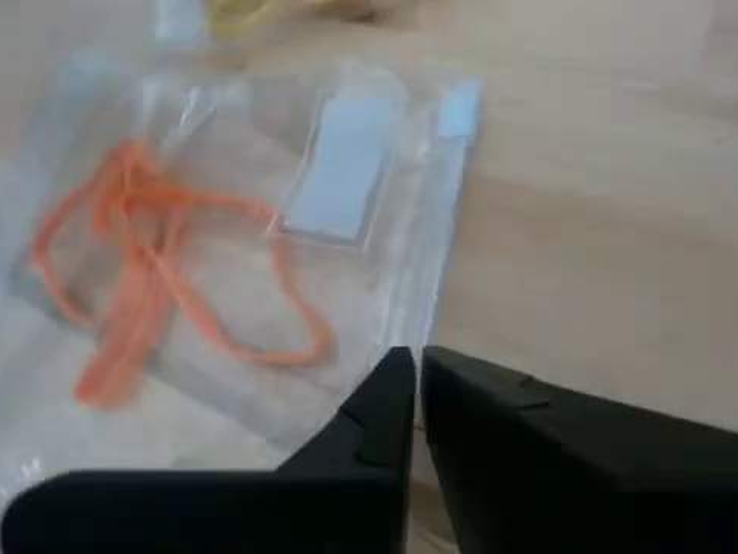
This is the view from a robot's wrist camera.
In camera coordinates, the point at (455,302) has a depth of 12.7 cm.
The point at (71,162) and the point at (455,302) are 15.0 cm apart.
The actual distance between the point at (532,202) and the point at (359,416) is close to 8.6 cm.
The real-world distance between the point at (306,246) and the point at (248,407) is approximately 4.7 cm.
